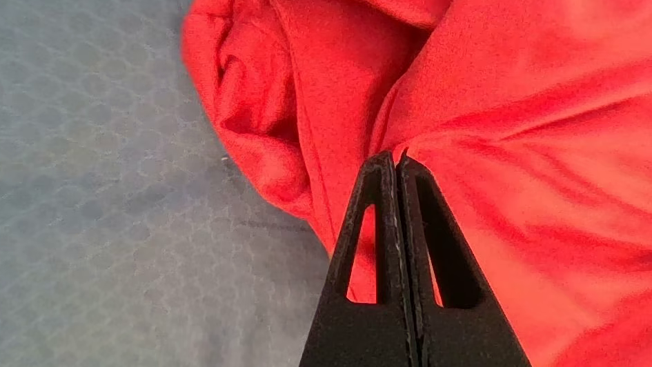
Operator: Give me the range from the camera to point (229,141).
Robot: around 13.8 cm
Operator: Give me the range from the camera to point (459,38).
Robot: around 13.7 cm
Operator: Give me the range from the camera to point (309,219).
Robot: around 15.3 cm
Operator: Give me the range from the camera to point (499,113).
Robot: around 15.1 cm
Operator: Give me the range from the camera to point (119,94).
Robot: around 14.3 cm
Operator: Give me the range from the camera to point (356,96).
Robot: around 14.2 cm
